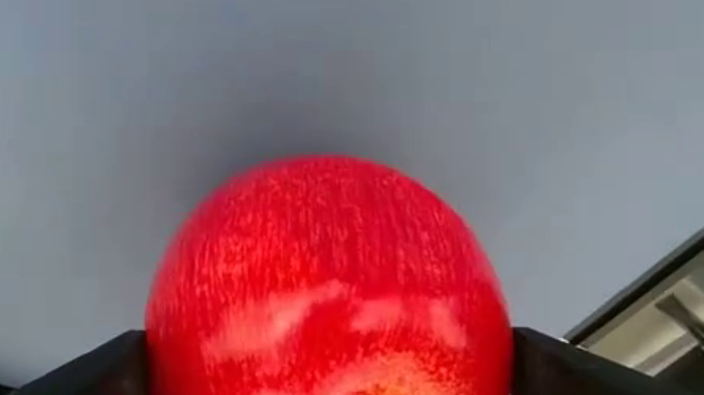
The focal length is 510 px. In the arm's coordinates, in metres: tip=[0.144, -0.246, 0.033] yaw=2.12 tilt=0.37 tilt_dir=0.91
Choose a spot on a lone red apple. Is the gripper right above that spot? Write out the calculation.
Lone red apple: pixel (330, 342)
Spot straight below the gripper: (324, 353)
Gap right in the image ≈ -0.004 m
Gap up in the image ≈ 0.025 m
Image right, in the arm's axes = (cos(yaw), sin(yaw)) = (cos(2.12), sin(2.12)) = (-0.522, 0.853)
Image up, in the arm's axes = (-sin(yaw), cos(yaw)) = (-0.853, -0.522)
Move = gap right · image right + gap up · image up = -0.004 · (-0.522, 0.853) + 0.025 · (-0.853, -0.522) = (-0.019, -0.016) m
Goal = tip + move = (0.144, -0.246) + (-0.019, -0.016) = (0.125, -0.262) m
Distance to move = √((-0.019)² + (-0.016)²) = 0.025 m
Lined up (within 0.02 m)? 0.025 ≥ 0.02, so no
